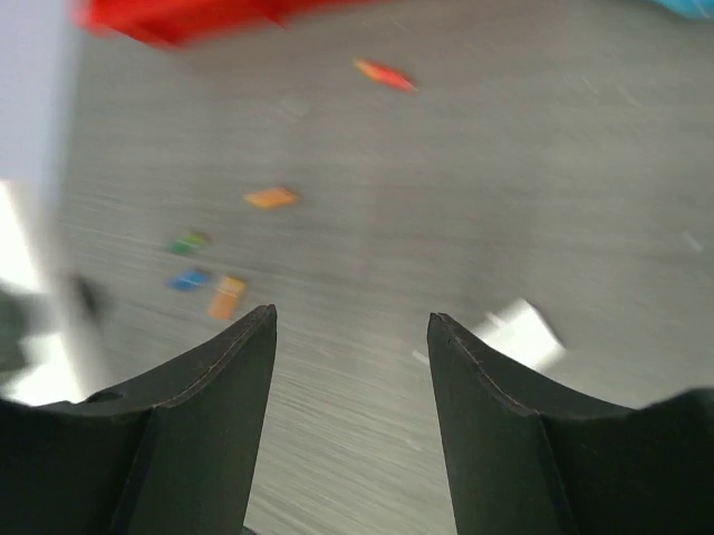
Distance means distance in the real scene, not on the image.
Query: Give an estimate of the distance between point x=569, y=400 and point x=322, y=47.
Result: Point x=569, y=400 and point x=322, y=47 are 37.3 cm apart.
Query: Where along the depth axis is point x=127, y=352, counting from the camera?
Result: Measured from the camera, point x=127, y=352 is 49.7 cm away.
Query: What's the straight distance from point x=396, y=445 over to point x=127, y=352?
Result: The segment joining point x=396, y=445 and point x=127, y=352 has a length of 34.5 cm.
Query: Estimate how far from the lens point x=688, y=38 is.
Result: The z-distance from the camera to point x=688, y=38 is 23.9 cm.
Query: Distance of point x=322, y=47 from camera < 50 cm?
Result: yes
